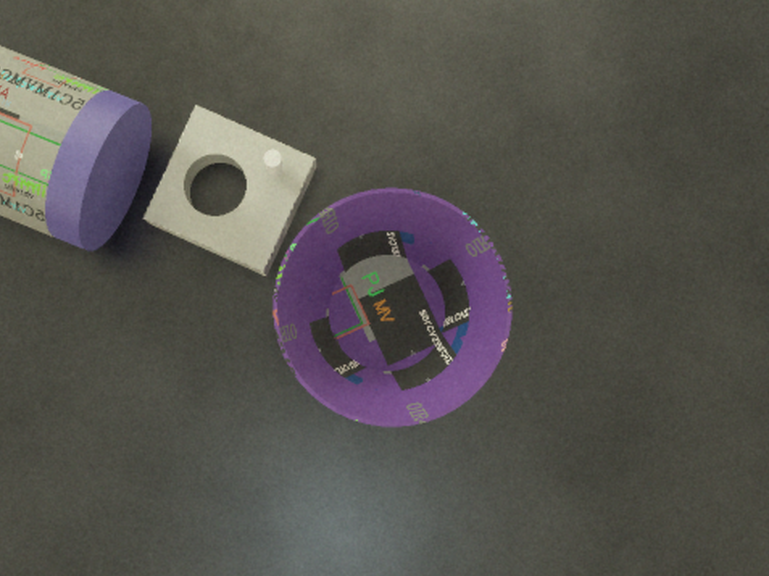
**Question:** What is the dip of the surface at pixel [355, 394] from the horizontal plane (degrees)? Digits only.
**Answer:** 62

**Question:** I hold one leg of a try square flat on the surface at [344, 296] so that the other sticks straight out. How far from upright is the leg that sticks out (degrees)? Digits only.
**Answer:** 0

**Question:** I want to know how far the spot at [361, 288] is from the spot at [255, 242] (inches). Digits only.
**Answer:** 2

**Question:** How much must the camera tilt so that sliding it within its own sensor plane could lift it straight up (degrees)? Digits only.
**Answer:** 84

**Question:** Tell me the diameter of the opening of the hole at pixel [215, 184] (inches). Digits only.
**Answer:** 1

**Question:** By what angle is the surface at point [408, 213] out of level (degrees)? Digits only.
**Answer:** 63

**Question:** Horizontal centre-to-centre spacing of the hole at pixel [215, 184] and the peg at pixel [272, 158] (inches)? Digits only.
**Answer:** 1

